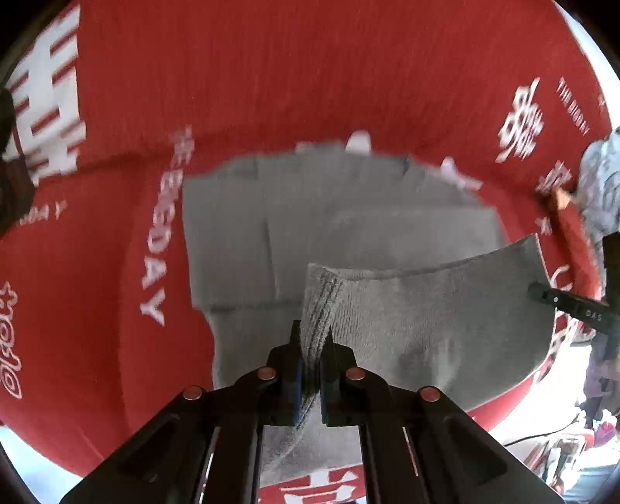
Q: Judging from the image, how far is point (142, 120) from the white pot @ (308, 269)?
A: I can't answer that: there isn't a white pot in the photo.
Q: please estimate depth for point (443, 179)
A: Roughly 13.1 inches
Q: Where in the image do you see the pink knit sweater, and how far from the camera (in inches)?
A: I don't see the pink knit sweater anywhere in the frame.
